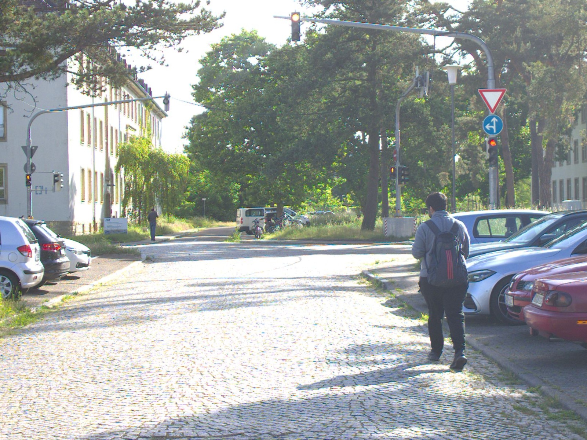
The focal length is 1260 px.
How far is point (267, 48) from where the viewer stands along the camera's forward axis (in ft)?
259

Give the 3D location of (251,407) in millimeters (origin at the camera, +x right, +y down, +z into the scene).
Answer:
(-329, 1445, 9721)

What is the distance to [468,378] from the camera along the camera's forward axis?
38.3ft

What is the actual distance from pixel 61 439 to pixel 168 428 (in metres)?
0.75

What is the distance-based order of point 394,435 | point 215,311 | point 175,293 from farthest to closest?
point 175,293 > point 215,311 > point 394,435

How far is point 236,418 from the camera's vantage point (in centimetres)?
919

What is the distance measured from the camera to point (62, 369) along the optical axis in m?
12.0

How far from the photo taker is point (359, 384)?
11029mm

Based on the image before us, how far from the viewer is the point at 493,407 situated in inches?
390

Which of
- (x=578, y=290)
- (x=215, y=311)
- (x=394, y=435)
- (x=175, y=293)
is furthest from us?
(x=175, y=293)

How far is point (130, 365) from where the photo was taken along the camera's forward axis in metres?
12.2

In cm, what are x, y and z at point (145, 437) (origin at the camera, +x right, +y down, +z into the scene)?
(-98, 144, 834)

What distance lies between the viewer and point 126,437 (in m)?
8.22

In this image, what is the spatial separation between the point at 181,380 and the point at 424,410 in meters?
2.41

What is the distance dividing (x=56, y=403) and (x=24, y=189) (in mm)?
61388

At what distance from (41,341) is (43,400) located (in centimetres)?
491

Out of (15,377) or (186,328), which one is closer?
(15,377)

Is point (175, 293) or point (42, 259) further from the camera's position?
point (175, 293)

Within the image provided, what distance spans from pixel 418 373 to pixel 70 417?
12.4 feet

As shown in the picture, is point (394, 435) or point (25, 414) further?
point (25, 414)

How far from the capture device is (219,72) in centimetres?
7883

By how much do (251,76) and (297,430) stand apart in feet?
232

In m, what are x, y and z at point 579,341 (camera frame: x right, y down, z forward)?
(2.75, 1.16, 12.13)
